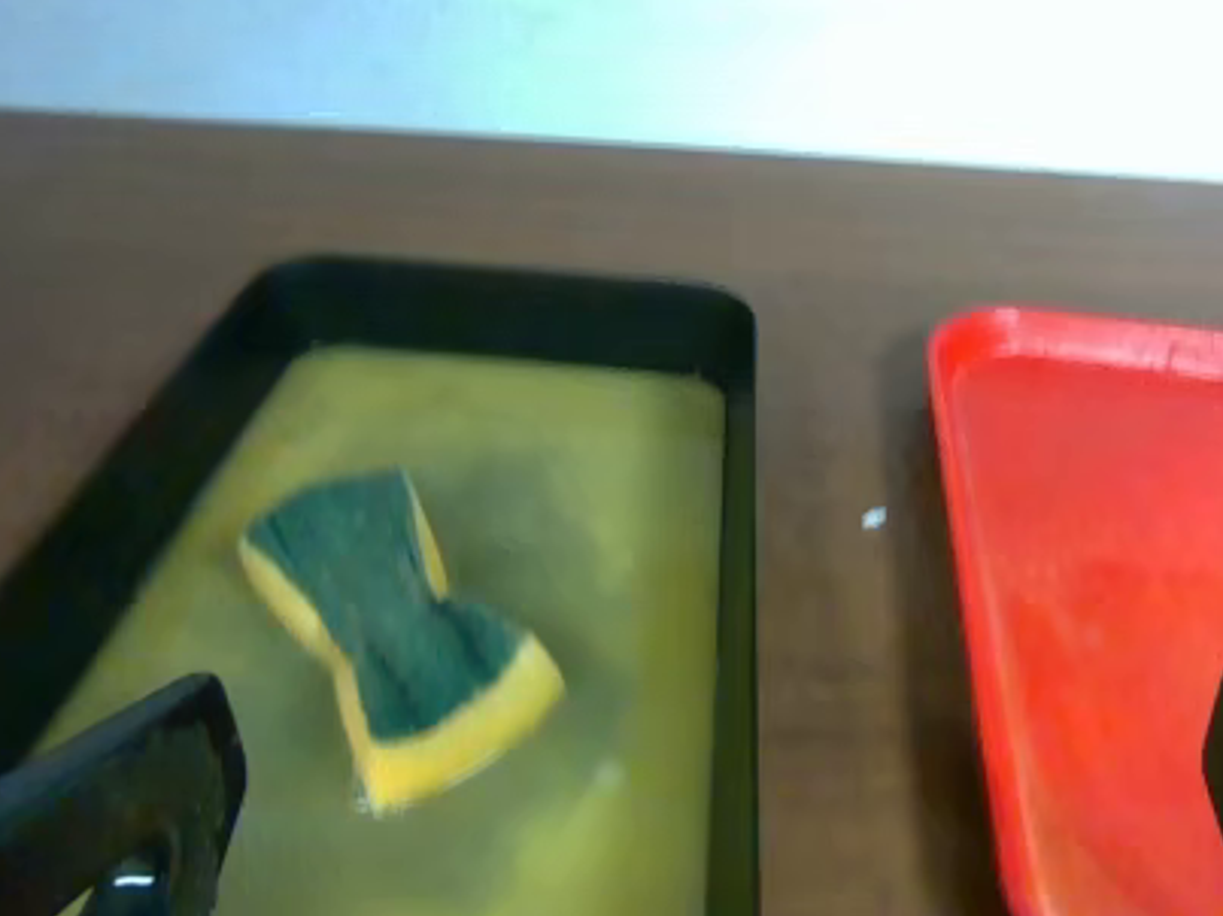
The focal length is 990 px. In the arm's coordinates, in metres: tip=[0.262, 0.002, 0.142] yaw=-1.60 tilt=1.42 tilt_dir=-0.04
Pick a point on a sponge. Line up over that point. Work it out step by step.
Sponge: pixel (447, 680)
Where the gripper would land: below the image
Gap right in the image: about -0.060 m
Gap up in the image: about 0.095 m
Image right, in the arm's axes = (cos(yaw), sin(yaw)) = (cos(-1.60), sin(-1.60)) = (-0.029, -1.000)
Image up, in the arm's axes = (-sin(yaw), cos(yaw)) = (1.000, -0.029)
Move = gap right * image right + gap up * image up = -0.060 * (-0.029, -1.000) + 0.095 * (1.000, -0.029) = (0.097, 0.057) m
Goal = tip + move = (0.262, 0.002) + (0.097, 0.057) = (0.359, 0.059) m
Length of the move = sqrt(0.097^2 + 0.057^2) = 0.113 m
Lined up already (within 0.02 m)? 0.113 >= 0.02, so no
